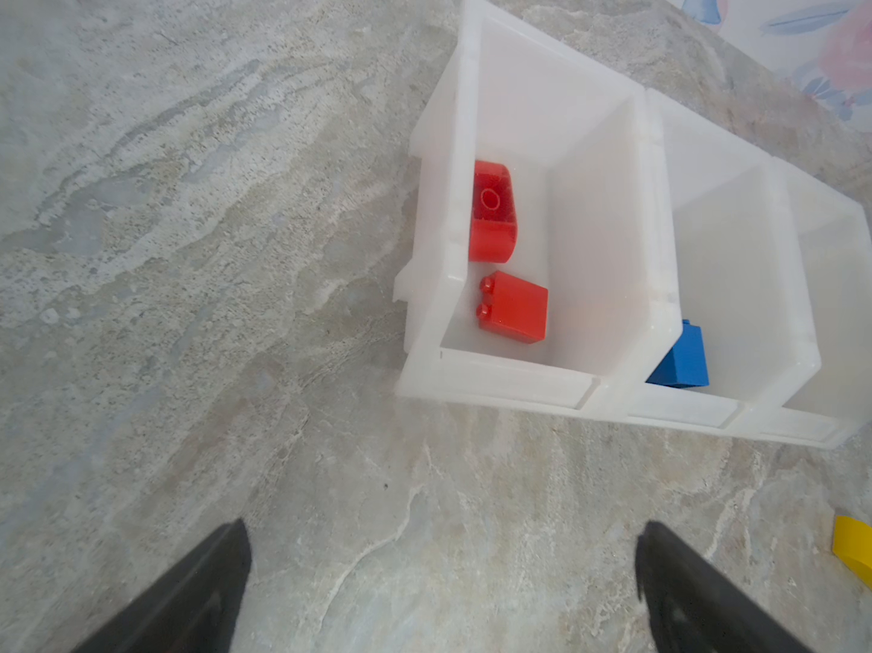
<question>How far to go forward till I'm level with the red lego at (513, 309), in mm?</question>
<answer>156</answer>
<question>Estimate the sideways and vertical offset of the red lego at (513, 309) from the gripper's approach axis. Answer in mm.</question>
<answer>45 to the right; 20 down</answer>
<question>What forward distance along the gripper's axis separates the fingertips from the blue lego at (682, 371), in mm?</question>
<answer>157</answer>
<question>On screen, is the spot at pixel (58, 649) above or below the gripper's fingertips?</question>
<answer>below</answer>
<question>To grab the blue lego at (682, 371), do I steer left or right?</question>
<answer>right</answer>
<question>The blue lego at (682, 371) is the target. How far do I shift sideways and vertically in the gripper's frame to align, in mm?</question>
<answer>159 to the right; 64 down</answer>
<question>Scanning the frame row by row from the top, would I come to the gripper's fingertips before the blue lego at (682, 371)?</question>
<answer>no</answer>
